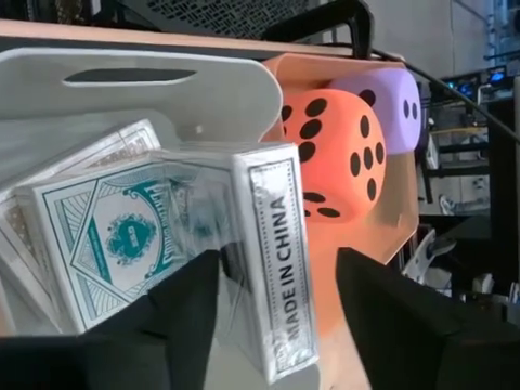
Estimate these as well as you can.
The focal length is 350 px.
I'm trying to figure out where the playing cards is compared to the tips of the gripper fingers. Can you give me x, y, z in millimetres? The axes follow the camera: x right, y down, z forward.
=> (-61, 1, 46)
